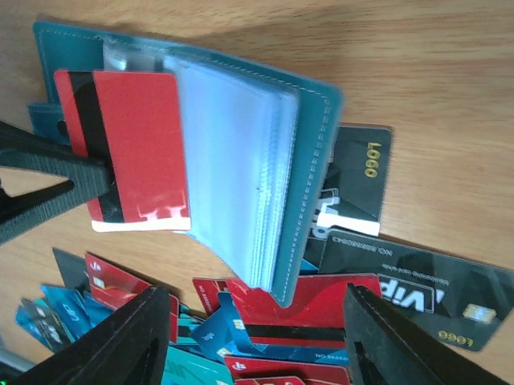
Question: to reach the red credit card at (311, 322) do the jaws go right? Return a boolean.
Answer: True

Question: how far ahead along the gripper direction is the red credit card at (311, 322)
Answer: 5.8 centimetres

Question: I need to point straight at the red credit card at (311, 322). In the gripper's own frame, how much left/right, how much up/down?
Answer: 3.1 centimetres to the right, 7.5 centimetres down

